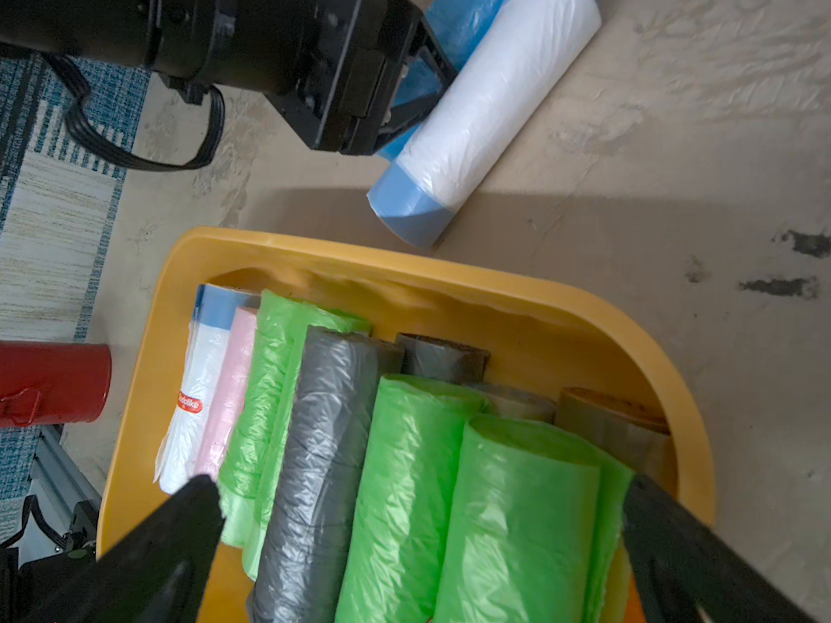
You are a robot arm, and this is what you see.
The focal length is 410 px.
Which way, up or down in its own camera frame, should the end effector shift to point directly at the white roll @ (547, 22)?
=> Up
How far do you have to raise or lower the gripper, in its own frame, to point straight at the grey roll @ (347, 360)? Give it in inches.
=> 0.9 inches down
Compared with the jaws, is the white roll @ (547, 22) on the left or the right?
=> Right
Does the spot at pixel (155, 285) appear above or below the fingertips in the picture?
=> Above
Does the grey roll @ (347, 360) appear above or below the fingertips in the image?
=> Above
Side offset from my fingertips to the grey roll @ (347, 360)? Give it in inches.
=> 1.2 inches left
